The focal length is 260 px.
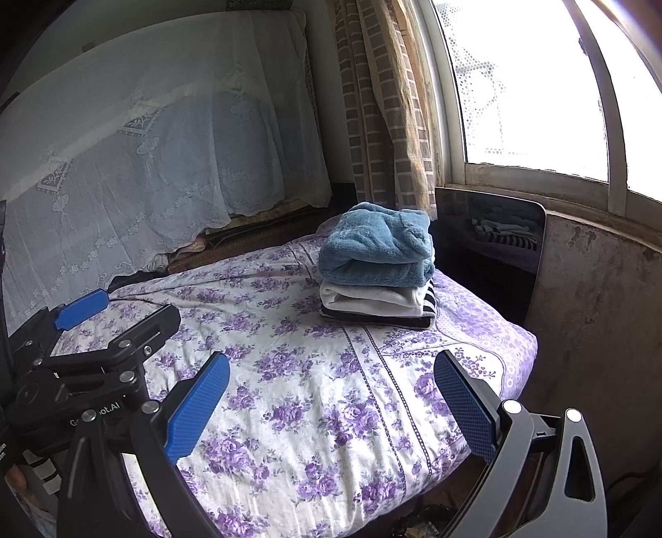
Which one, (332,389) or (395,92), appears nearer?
(332,389)

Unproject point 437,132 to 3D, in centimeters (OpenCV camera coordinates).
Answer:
(33.7, -46.4, 65.7)

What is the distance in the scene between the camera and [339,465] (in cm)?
21.4

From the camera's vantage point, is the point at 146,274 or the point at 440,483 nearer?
the point at 440,483

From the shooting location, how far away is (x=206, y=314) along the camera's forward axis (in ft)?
1.750

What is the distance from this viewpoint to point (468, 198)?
68.6cm

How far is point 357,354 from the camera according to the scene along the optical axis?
362mm

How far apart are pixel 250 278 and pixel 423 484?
1.938ft

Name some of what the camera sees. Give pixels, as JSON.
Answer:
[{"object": "stained wall", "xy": [600, 311]}]

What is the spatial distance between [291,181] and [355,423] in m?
0.934

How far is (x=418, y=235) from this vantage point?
0.353m

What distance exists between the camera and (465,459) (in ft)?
0.701

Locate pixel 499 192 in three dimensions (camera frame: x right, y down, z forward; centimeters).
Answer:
(46.8, -24.3, 56.8)

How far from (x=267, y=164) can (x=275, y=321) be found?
679 millimetres

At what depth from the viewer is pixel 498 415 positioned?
64 mm

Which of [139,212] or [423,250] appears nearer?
[423,250]

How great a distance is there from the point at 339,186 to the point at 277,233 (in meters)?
0.333

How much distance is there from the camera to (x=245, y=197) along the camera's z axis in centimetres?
86.9
